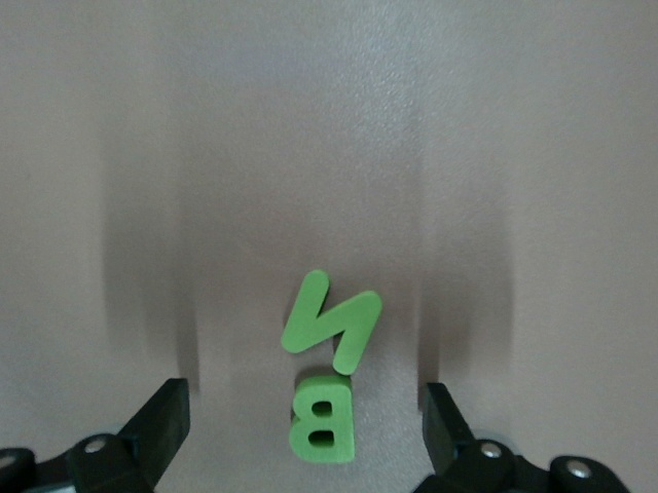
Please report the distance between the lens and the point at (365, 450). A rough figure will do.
156 millimetres
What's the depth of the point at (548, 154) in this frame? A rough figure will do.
141 millimetres
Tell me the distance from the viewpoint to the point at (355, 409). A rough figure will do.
155 millimetres
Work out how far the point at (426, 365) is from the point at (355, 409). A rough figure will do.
33 millimetres
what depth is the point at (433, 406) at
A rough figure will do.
135 millimetres
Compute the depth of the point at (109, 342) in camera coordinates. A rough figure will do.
159 millimetres
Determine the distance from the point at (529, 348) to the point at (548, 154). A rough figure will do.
71 millimetres
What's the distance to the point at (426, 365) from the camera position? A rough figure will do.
151 millimetres
